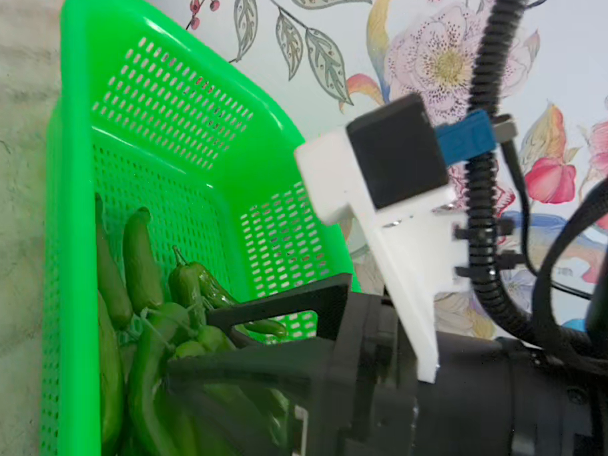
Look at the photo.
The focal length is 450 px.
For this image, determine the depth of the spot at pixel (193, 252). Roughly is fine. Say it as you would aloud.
thirty-eight centimetres

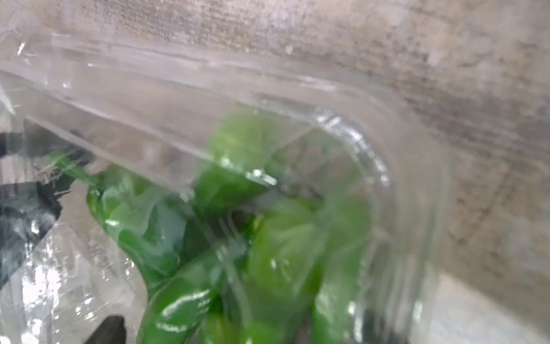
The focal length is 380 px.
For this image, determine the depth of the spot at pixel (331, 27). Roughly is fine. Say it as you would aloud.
twelve centimetres

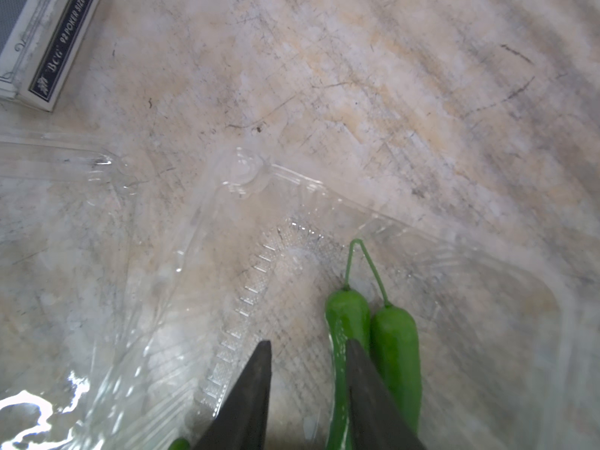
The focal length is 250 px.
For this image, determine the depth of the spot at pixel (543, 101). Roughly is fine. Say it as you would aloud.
fifteen centimetres

